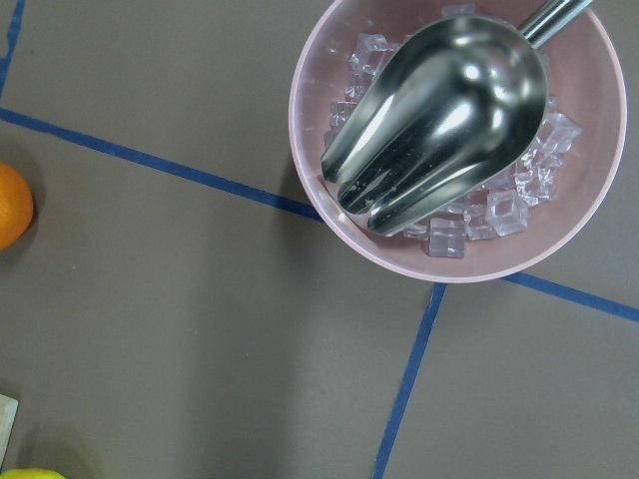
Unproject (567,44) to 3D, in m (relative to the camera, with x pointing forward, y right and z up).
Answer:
(0.299, 0.160, 0.126)

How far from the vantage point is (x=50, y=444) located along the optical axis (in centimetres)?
39.5

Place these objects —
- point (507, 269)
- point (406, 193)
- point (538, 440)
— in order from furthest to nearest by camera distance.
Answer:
point (538, 440), point (406, 193), point (507, 269)

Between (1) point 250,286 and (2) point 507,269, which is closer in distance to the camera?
(2) point 507,269

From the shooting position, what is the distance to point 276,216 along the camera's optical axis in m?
0.380

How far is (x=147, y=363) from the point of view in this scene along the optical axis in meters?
0.389

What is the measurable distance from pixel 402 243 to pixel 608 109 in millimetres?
154

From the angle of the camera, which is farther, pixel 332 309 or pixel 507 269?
pixel 332 309

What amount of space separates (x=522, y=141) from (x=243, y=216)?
0.217 m

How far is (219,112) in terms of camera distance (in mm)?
380

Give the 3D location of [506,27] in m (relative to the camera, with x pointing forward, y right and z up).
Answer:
(0.263, 0.106, 0.120)

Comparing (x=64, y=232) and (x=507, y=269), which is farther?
(x=64, y=232)

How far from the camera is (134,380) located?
0.390 m

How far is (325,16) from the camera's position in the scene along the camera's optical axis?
0.280 m

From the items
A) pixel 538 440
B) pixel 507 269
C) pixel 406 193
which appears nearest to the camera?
pixel 507 269

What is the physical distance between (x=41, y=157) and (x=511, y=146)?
1.205ft

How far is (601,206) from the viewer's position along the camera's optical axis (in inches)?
14.50

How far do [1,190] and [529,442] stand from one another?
460 millimetres

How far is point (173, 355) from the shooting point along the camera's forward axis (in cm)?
38.8

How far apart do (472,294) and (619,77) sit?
0.598 feet

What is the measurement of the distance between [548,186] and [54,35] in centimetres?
40.8

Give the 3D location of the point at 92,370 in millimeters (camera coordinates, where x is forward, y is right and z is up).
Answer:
(391, -194, -113)

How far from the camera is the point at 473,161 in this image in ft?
0.941
